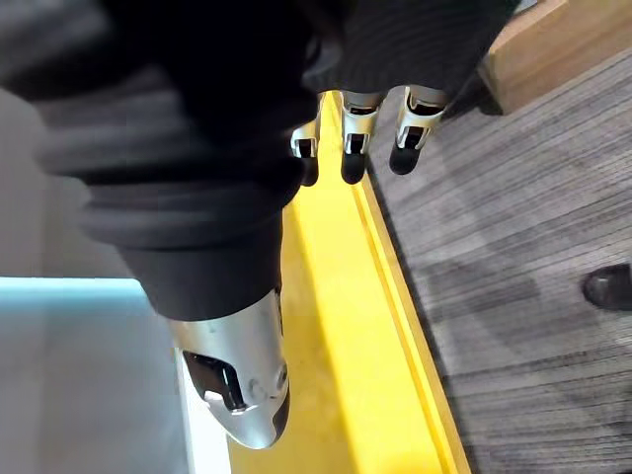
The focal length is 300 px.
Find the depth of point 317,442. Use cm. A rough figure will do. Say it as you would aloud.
forty-seven centimetres
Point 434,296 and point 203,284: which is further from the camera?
point 434,296
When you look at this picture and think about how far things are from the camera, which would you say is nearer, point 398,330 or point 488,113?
point 398,330
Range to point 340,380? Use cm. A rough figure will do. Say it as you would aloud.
forty-six centimetres
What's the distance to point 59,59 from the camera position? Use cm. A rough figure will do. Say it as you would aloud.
four centimetres
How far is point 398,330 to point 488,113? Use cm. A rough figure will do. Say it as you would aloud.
forty-seven centimetres
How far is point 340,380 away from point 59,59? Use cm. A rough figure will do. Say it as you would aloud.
forty-nine centimetres
